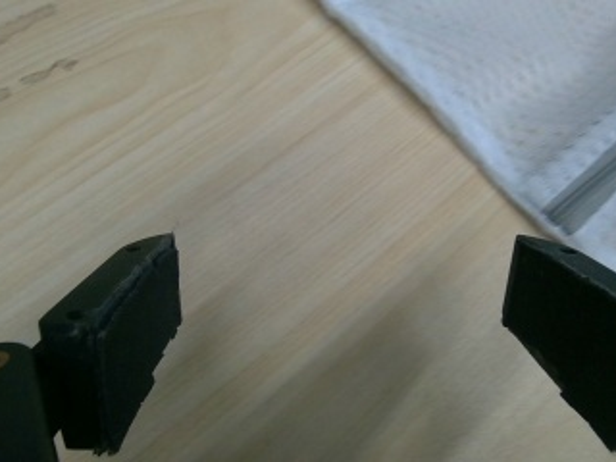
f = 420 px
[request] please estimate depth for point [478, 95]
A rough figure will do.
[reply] about 6 inches
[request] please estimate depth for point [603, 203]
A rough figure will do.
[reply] about 6 inches
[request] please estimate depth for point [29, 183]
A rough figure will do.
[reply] about 5 inches
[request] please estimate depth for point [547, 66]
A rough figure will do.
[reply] about 7 inches
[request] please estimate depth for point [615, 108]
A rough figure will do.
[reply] about 6 inches
